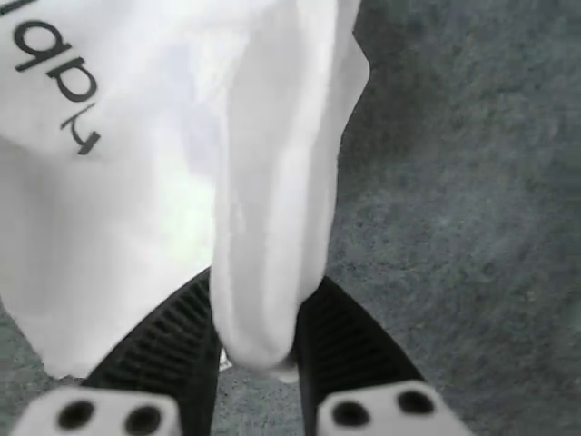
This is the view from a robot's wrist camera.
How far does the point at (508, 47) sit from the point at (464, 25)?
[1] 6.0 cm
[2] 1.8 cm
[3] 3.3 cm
2

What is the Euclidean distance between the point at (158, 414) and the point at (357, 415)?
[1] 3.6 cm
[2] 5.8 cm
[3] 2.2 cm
1

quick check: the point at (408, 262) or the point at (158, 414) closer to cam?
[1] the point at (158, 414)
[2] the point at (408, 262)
1

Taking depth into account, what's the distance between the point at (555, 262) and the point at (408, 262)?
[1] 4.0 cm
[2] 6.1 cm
2

